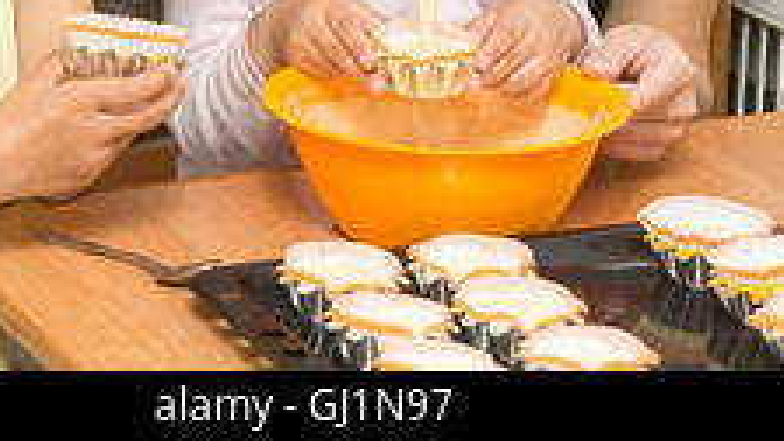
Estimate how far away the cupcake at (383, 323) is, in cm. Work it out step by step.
Edges: (324, 325), (453, 325)
Physical span ≈ 7.2 cm
Apparent span = 453 − 324 = 129 px
Focal length ≈ 3910 px
Depth = focal length × physical span / apparent span = 3910 × 7.2 / 129 = 218.2 cm
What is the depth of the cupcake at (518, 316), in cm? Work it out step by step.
Edges: (451, 308), (588, 308)
Physical span ≈ 7.7 cm
Apparent span = 588 − 451 = 137 px
Depth = focal length × physical span / apparent span = 3910 × 7.7 / 137 = 219.8 cm
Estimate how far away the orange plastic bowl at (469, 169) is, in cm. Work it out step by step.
Edges: (264, 106), (630, 101)
Physical span ≈ 21.8 cm
Apparent span = √((630 − 264)² + (106 − 101)²) = 366 px
Depth = focal length × physical span / apparent span = 3910 × 21.8 / 366 = 232.9 cm
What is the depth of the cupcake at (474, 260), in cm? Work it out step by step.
Edges: (412, 283), (528, 244)
Physical span ≈ 7.1 cm
Apparent span = √((528 − 412)² + (283 − 244)²) = 122 px
Depth = focal length × physical span / apparent span = 3910 × 7.1 / 122 = 227.5 cm
